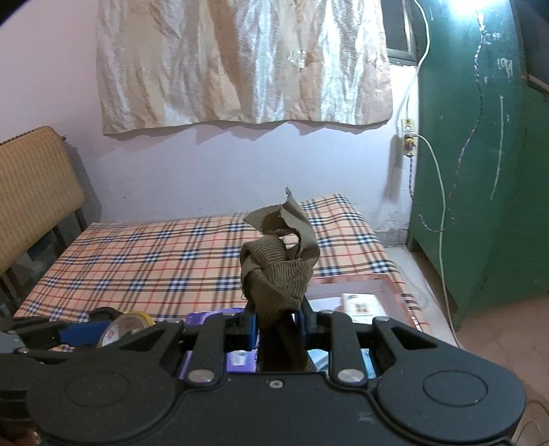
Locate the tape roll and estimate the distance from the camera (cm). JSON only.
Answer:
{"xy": [125, 326], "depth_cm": 17.1}

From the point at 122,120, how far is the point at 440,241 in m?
1.41

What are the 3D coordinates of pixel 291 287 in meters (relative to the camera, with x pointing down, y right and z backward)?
(0.022, 0.007, -0.118)

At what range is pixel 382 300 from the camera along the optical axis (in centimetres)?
38.3

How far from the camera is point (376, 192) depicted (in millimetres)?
1115

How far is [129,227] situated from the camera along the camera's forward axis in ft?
2.26

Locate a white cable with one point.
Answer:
(444,204)

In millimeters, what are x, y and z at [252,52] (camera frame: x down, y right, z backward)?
(-704, -91, -763)

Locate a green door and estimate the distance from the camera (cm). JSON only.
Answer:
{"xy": [480, 172], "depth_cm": 56.9}

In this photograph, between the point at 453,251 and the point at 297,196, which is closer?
the point at 453,251

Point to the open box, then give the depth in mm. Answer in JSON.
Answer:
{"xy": [388, 286], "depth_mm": 389}

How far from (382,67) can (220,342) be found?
3.726 feet

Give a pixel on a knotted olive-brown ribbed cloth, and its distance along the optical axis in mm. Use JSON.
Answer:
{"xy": [278, 271], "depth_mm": 122}

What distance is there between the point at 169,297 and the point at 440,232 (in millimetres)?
957

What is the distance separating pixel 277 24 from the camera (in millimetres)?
727

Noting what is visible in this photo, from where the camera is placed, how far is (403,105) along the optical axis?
902 mm

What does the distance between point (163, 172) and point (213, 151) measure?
26.3 centimetres

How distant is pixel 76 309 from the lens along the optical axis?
0.40 m

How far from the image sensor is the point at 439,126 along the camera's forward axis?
30.14 inches

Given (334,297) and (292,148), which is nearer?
(334,297)

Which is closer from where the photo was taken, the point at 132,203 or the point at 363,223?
the point at 363,223

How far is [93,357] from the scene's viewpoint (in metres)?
0.05
